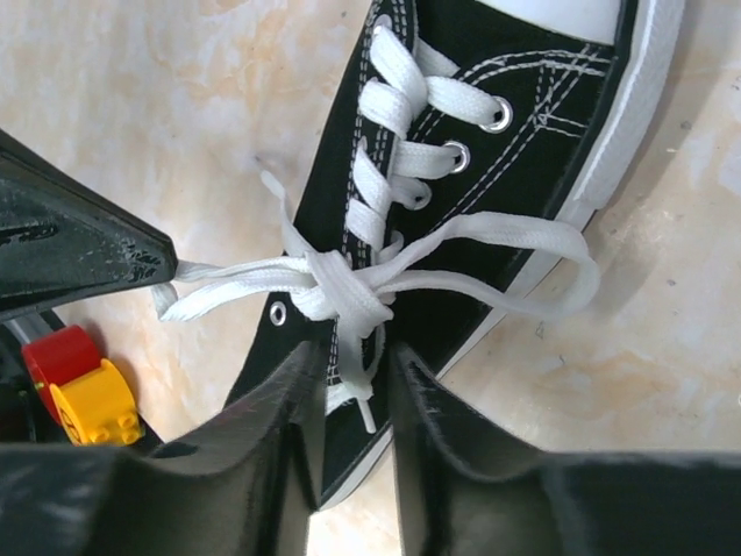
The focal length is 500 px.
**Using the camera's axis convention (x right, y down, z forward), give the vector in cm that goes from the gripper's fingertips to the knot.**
(-0.3, -1.7, -1.5)

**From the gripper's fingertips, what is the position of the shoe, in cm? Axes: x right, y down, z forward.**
(3.8, -7.0, -1.9)

